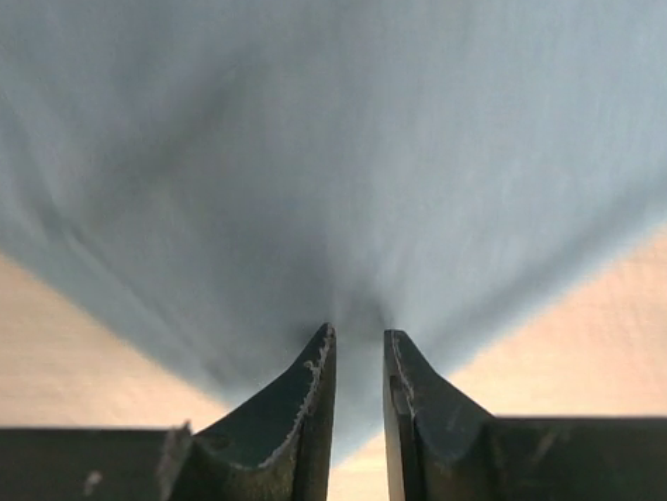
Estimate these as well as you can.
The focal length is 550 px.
What distance is the spot at pixel column 629, row 213 from the camera at?
a) 6.4 in
b) 1.3 in
c) 0.6 in
d) 2.9 in
=> a
What's farther from the viewpoint: the spot at pixel column 297, row 418 or the spot at pixel column 290, row 269?
a) the spot at pixel column 290, row 269
b) the spot at pixel column 297, row 418
=> a
Give me the depth of the spot at pixel column 266, row 337.
a) 3.5 in
b) 5.9 in
c) 2.1 in
d) 9.8 in
=> b
How far away does the spot at pixel column 550, row 207 sit from the point where this was shot?
a) 6.0 in
b) 2.9 in
c) 4.2 in
=> a
I'm wondering how far the spot at pixel column 550, row 207 is from the spot at pixel column 297, row 418.
a) 8.5 in
b) 4.0 in
c) 0.9 in
d) 1.9 in
=> b
Using depth, how far is the spot at pixel column 266, row 337 from the spot at pixel column 290, row 269?
a) 1.3 in
b) 3.1 in
c) 2.0 in
d) 0.9 in
=> d
So how far away from us is the spot at pixel column 624, row 407 in this picture?
a) 8.7 in
b) 3.4 in
c) 2.1 in
d) 5.4 in
=> a
Estimate the distance from the camera to the spot at pixel column 659, row 249.
a) 4.3 in
b) 6.9 in
=> b
